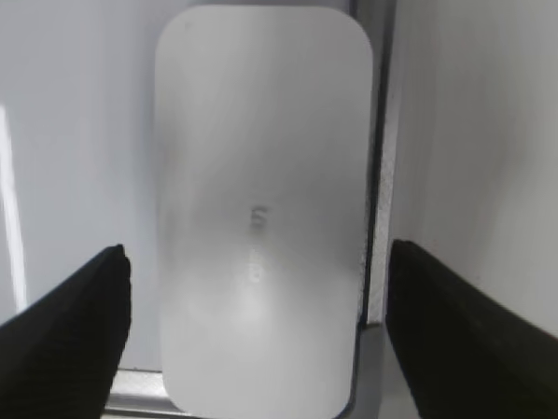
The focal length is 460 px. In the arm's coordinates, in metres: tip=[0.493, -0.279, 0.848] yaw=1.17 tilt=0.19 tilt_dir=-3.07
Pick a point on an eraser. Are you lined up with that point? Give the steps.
Eraser: pixel (261, 205)
Going straight down, the gripper lands at: (261, 242)
Gap right in the picture ≈ 0.000 m
Gap up in the picture ≈ 0.011 m
Picture right, in the arm's axes = (cos(yaw), sin(yaw)) = (cos(1.17), sin(1.17)) = (0.390, 0.921)
Picture up, in the arm's axes = (-sin(yaw), cos(yaw)) = (-0.921, 0.390)
Move = gap right × picture right + gap up × picture up = 0.000 × (0.390, 0.921) + 0.011 × (-0.921, 0.390) = (-0.010, 0.004) m
New position = tip + move = (0.493, -0.279) + (-0.010, 0.004) = (0.483, -0.275) m
Length of the move = √((-0.010)² + 0.004²) = 0.011 m
Lined up (within 0.02 m)? 0.011 < 0.02, so yes
